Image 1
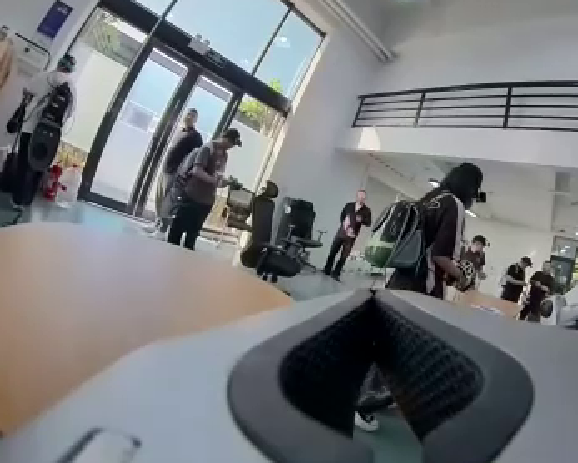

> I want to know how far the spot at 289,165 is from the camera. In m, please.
4.3 m
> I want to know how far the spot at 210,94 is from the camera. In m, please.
3.6 m
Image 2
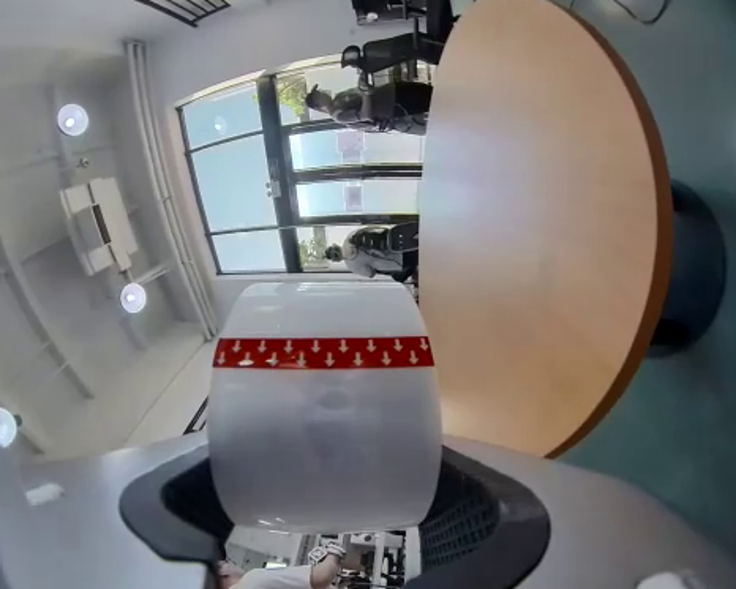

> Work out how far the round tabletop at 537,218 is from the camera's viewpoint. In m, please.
0.3 m
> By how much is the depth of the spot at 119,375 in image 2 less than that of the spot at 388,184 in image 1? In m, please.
2.4 m
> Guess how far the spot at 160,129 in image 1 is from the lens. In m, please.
3.4 m
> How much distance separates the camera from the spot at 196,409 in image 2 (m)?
3.1 m
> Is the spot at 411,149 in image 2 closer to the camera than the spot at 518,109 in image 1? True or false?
False
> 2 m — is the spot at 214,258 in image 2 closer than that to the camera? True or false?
False
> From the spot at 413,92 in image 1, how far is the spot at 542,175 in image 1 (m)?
2.6 m
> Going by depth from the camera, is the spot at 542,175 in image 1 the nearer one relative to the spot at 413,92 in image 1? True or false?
True
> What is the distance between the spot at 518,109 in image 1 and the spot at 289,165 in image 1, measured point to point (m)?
3.7 m
